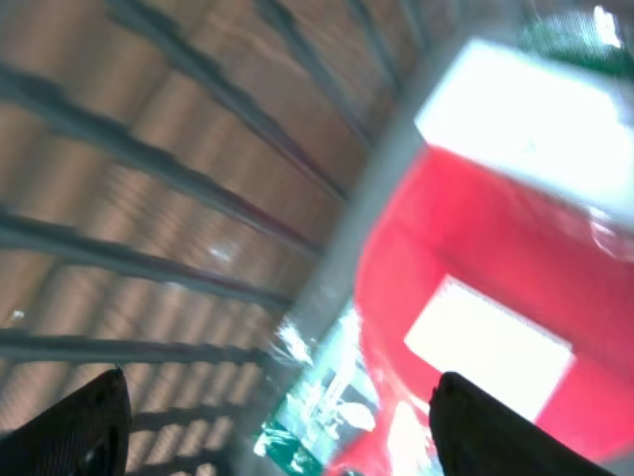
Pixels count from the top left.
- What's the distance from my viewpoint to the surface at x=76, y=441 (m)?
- 0.072 metres or so.
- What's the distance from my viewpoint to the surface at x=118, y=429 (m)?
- 0.091 metres or so.
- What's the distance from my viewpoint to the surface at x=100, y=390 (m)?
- 0.083 metres or so.
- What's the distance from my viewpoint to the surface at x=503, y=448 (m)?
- 0.071 metres or so.
